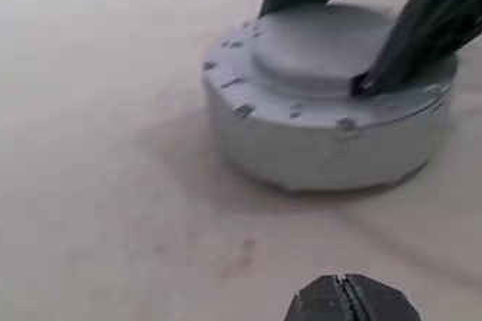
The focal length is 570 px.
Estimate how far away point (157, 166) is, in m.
0.23
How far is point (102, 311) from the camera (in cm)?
16.9
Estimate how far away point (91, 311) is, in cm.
16.9
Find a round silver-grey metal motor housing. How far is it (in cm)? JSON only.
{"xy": [287, 122], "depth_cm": 18.4}
